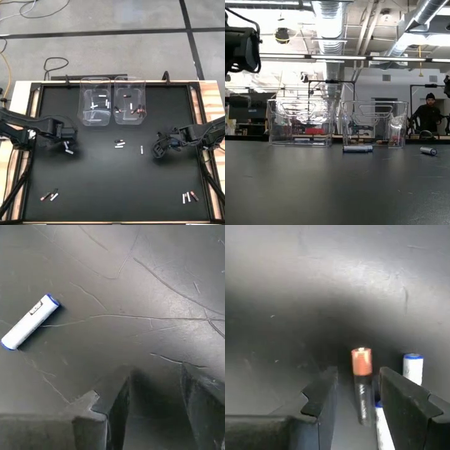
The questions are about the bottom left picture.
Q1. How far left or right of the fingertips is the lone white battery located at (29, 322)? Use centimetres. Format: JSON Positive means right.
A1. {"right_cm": -7.6}

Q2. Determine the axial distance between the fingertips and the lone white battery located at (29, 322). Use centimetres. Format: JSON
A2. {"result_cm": 2.6}

